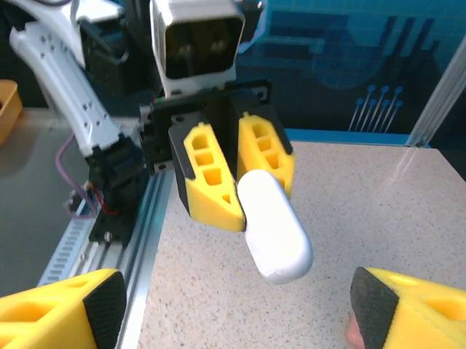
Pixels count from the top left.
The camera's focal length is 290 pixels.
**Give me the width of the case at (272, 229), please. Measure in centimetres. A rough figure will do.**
Approx. 3 centimetres

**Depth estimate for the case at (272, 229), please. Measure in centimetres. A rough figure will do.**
Approx. 14 centimetres

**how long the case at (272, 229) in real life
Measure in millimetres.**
Approx. 58 millimetres

